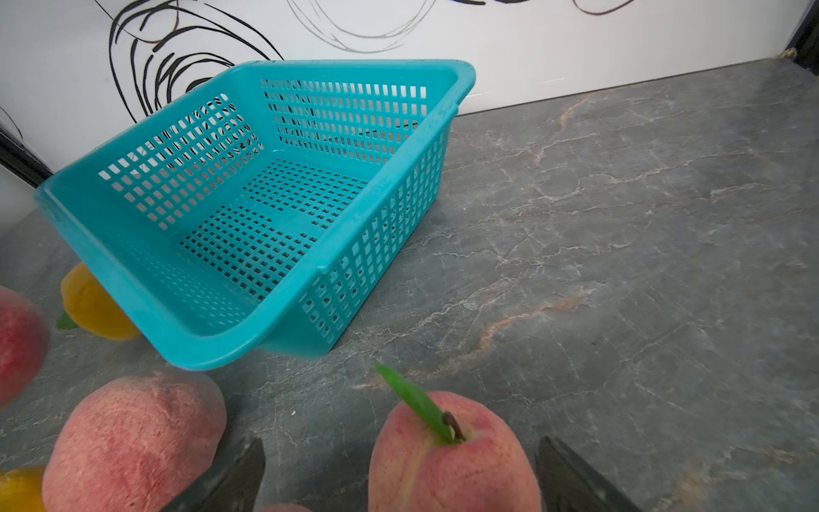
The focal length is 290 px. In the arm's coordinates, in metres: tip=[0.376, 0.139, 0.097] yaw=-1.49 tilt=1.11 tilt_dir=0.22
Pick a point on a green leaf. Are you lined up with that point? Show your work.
Green leaf: at (416, 400)
Spot straight below the gripper: (421, 430)
Error right in the image ≈ 0.000 m
Error up in the image ≈ 0.010 m
Image right, in the arm's axes = (cos(yaw), sin(yaw)) = (cos(-1.49), sin(-1.49)) = (0.081, -0.997)
Image up, in the arm's axes = (-sin(yaw), cos(yaw)) = (0.997, 0.081)
Move = error right * image right + error up * image up = 0.000 * (0.081, -0.997) + 0.010 * (0.997, 0.081) = (0.010, 0.001) m
Goal = tip + move = (0.376, 0.139) + (0.010, 0.001) = (0.386, 0.140) m
Length of the move = sqrt(0.010^2 + 0.001^2) = 0.010 m
Lined up (within 0.02 m)? 0.010 < 0.02, so yes
